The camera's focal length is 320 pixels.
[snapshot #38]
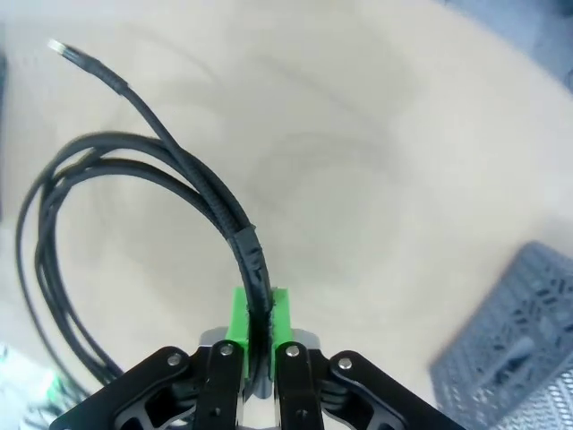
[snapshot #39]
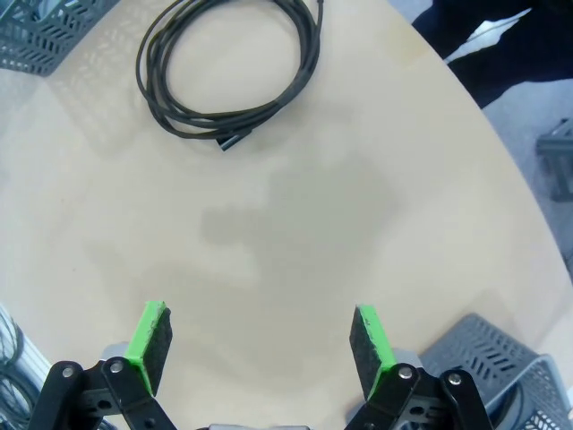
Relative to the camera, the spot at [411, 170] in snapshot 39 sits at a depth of 29 cm.
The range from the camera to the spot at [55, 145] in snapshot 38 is 23 cm.
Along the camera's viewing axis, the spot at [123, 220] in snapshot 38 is 26 cm out.
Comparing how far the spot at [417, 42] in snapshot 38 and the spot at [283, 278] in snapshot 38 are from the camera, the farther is the spot at [283, 278] in snapshot 38.
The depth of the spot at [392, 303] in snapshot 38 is 29 cm.
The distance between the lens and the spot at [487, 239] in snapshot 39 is 30 cm.
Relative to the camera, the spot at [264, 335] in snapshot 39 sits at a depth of 32 cm.
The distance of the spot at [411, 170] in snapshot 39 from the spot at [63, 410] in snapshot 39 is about 31 cm.
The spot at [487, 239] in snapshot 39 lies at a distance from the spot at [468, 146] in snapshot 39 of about 10 cm.
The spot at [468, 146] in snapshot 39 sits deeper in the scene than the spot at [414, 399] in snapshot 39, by 20 cm.
